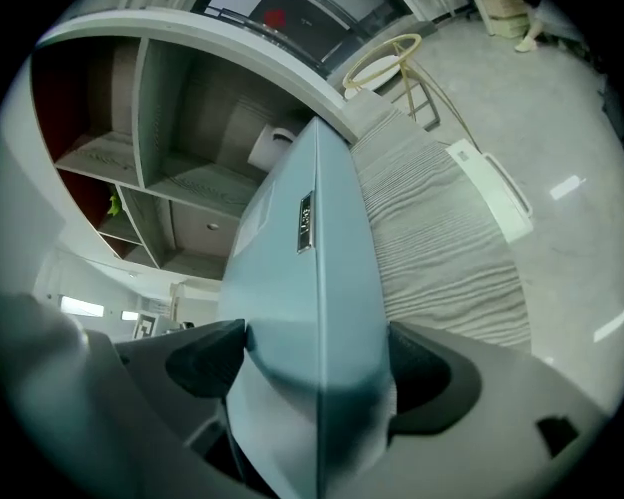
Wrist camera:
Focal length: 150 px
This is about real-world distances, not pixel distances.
Going straight from point column 208, row 237 to point column 180, row 252 covers 26.5 cm.
Looking through the camera, point column 394, row 151 is about 11.6 cm away.
Between point column 223, row 375 and point column 237, row 214, the object deeper in the scene is point column 237, row 214.
The distance from point column 205, row 136 to point column 237, row 214 is 18.2 cm.
